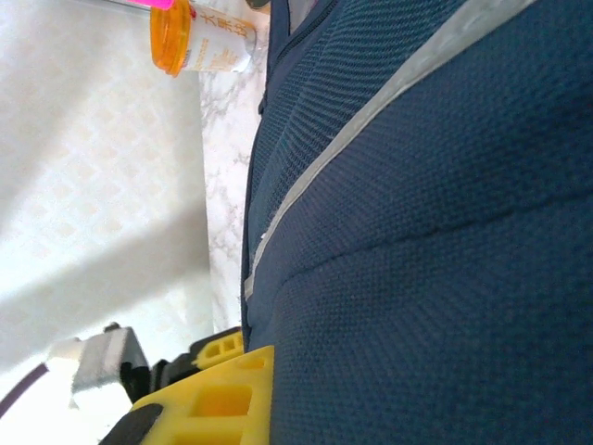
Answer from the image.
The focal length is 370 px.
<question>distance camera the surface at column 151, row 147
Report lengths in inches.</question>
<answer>27.1 inches</answer>
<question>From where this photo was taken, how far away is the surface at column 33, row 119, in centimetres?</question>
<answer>58.8 centimetres</answer>
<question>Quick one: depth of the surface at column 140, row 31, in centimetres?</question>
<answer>66.9 centimetres</answer>
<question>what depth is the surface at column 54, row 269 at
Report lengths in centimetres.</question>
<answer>60.9 centimetres</answer>
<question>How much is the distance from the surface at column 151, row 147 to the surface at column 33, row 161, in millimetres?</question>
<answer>188 millimetres</answer>
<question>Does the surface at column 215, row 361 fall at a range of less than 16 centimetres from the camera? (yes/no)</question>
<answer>No</answer>
